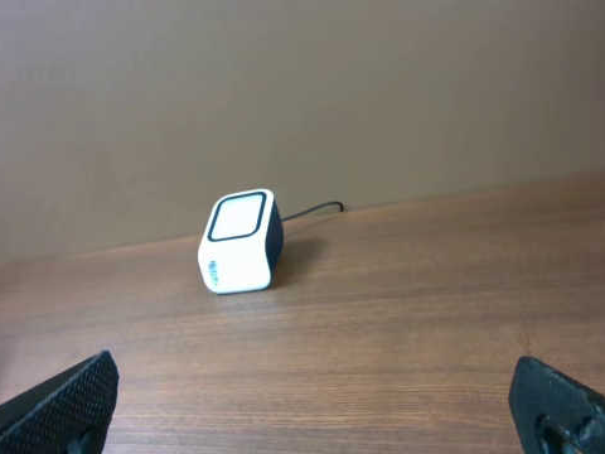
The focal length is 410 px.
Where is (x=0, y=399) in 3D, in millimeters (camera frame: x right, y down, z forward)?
(-326, 186, 448)

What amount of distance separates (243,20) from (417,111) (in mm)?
259

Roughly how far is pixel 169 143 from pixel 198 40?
0.533 ft

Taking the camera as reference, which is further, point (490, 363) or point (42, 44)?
point (42, 44)

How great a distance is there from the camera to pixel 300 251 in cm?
56.6

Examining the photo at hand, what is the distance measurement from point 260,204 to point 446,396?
1.055ft

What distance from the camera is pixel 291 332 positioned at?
0.42 m

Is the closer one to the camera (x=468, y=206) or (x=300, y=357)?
(x=300, y=357)

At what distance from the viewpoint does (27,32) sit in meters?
0.60

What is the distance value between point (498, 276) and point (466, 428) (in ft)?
0.58

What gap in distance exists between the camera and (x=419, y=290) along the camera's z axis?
41.9cm

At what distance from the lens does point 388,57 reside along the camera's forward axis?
1.711 feet

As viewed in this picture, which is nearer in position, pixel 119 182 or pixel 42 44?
pixel 42 44

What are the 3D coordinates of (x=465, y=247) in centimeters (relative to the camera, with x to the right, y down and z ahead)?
(18.8, 2.4, 46.5)

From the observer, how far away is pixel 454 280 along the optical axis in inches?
16.47

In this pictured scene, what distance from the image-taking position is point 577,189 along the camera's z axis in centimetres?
51.2

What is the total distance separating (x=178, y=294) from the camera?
21.57 inches
